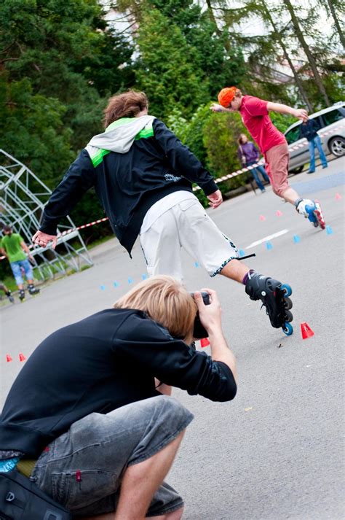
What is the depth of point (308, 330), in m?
6.484
